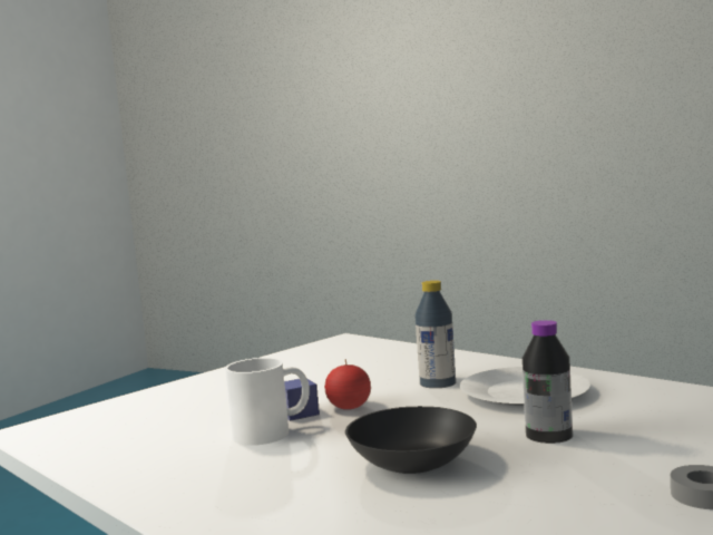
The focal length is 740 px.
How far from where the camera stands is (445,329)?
1.148 meters

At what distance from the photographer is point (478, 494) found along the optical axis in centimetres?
77.4

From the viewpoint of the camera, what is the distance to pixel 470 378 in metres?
1.148

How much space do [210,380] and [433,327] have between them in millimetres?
425

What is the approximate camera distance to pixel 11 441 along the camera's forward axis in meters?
1.057

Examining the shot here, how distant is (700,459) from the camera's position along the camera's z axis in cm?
81.7

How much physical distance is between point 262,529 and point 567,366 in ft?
1.339

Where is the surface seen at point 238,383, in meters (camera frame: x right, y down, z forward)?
(-0.152, 0.151, 0.962)

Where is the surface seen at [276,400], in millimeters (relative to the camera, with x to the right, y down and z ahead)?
(-105, 175, 975)

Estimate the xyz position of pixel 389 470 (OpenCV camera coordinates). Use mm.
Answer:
(37, 230, 840)

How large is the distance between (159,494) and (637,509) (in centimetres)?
50.8

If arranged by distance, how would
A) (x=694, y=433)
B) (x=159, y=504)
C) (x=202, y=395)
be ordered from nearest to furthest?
(x=159, y=504)
(x=694, y=433)
(x=202, y=395)

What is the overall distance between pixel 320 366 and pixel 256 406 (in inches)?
15.39

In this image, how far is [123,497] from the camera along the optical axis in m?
0.835

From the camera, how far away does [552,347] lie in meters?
0.891

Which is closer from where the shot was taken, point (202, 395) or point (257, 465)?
point (257, 465)

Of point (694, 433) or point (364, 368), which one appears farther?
point (364, 368)

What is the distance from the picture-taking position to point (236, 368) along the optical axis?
1017mm

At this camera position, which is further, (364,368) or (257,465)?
(364,368)

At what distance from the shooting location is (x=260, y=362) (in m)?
1.030

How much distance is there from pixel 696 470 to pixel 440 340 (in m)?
0.463

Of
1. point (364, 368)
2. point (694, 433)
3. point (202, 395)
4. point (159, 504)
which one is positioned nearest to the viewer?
point (159, 504)

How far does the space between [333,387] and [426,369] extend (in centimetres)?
17.2
